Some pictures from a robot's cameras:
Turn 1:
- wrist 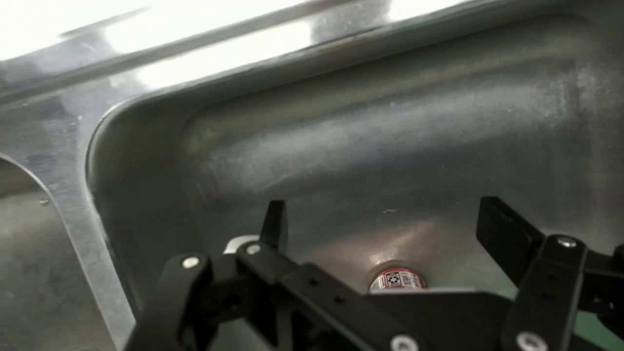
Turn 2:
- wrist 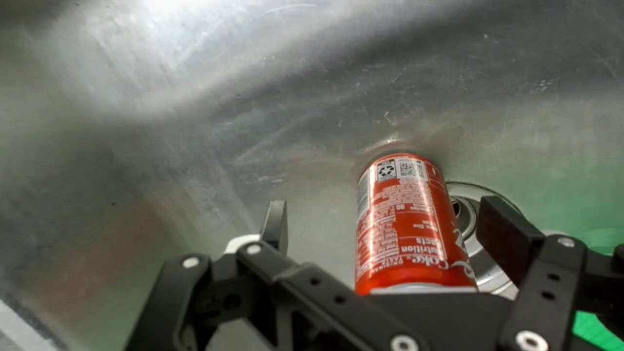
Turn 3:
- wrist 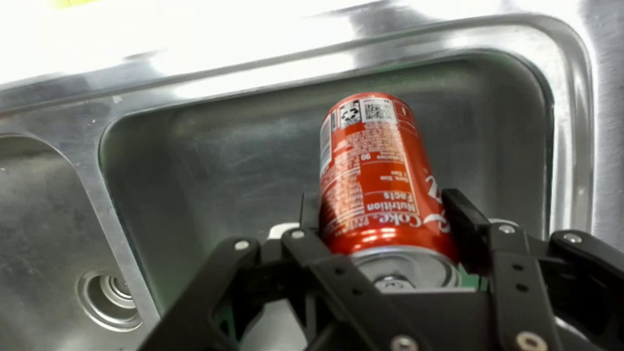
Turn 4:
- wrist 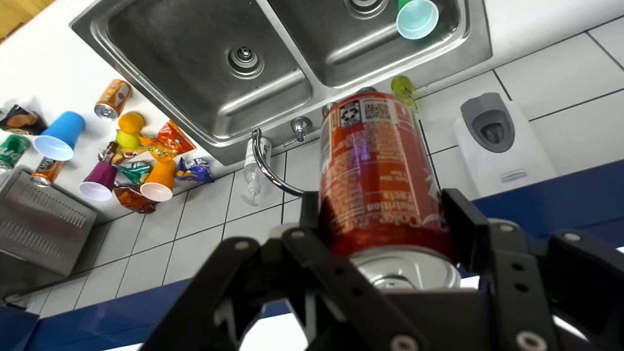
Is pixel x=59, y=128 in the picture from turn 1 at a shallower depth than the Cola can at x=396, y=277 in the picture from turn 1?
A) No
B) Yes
B

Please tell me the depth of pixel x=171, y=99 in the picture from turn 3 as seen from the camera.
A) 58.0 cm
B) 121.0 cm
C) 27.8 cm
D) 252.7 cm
C

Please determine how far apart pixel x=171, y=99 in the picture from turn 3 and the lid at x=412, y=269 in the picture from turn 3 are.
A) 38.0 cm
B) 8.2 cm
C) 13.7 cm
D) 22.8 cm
D

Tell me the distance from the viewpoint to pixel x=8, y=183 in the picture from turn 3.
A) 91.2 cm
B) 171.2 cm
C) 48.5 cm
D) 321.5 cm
C

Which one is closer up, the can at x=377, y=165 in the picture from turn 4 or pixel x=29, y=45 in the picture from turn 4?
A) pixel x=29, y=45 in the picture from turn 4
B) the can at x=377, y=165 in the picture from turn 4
B

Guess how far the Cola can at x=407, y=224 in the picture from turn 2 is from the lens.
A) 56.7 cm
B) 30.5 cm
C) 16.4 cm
C

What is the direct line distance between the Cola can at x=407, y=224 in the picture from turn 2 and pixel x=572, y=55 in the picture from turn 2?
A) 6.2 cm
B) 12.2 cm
B

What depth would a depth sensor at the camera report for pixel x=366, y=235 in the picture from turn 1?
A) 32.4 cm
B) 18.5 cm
A

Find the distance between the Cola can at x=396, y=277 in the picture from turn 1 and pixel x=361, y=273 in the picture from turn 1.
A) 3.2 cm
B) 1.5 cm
A

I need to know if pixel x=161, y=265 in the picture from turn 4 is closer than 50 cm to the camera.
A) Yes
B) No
B

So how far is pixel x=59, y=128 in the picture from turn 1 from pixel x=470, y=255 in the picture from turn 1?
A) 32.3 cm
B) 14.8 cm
A

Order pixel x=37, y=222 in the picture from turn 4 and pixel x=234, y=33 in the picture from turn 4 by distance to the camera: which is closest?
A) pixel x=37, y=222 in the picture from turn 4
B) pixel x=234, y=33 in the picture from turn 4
B

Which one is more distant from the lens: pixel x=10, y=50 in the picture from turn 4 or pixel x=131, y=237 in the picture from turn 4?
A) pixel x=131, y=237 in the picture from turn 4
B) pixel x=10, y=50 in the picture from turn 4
A

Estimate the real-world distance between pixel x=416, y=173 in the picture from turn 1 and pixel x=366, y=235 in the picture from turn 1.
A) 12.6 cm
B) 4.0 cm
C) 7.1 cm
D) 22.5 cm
C

